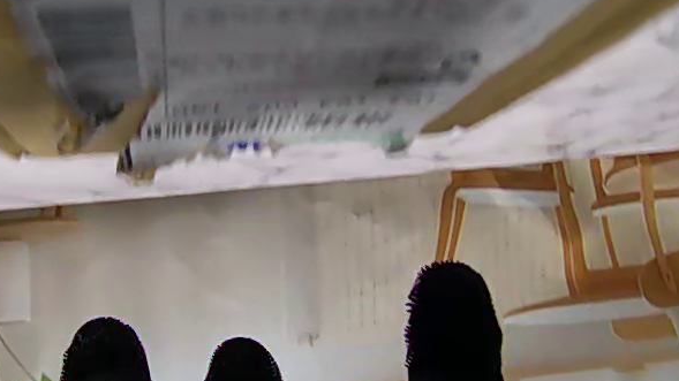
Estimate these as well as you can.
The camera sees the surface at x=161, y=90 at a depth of 100mm.
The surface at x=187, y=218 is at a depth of 515mm.
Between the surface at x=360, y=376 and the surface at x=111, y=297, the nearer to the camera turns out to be the surface at x=111, y=297.
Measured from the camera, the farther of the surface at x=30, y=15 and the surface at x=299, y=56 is the surface at x=299, y=56.
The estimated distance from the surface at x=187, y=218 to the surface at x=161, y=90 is 429mm.
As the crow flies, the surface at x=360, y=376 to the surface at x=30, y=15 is 548mm.
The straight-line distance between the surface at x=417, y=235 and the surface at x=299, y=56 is 521mm.
